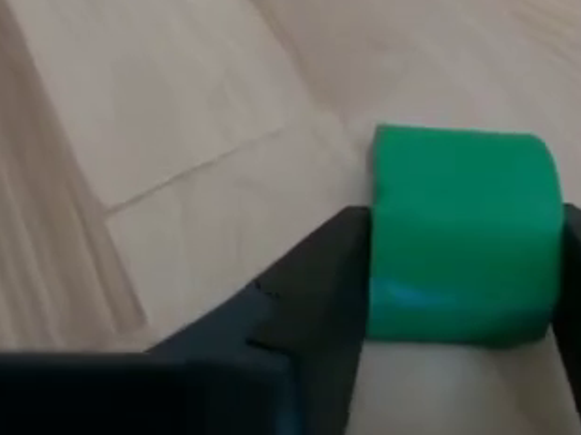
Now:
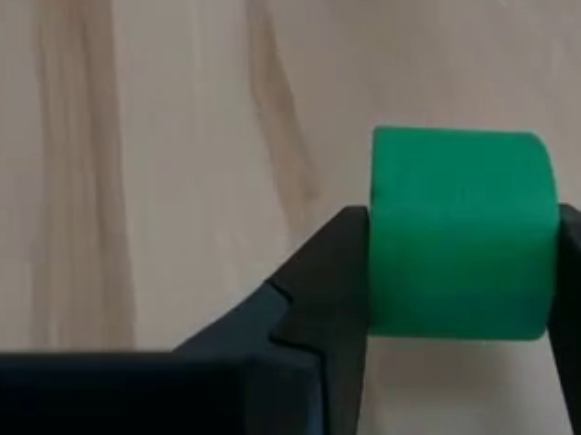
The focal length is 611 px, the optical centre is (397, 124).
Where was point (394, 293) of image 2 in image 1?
moved
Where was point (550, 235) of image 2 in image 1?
on the gripper
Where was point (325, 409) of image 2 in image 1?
on the gripper
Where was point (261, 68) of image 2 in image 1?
out of view
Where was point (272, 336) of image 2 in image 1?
on the gripper
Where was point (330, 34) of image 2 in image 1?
out of view
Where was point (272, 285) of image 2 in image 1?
on the gripper
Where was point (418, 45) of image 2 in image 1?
out of view
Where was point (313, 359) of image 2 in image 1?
on the gripper
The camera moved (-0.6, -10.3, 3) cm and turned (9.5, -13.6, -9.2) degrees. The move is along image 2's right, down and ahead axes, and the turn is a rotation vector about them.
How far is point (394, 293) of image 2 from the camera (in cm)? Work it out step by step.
Match in image 1: it moved, so can't triangulate
Estimated depth ≈ 9.4 cm
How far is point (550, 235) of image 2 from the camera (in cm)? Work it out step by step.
Match in image 1: it moves with the camera, so can't triangulate
Estimated depth ≈ 9.4 cm
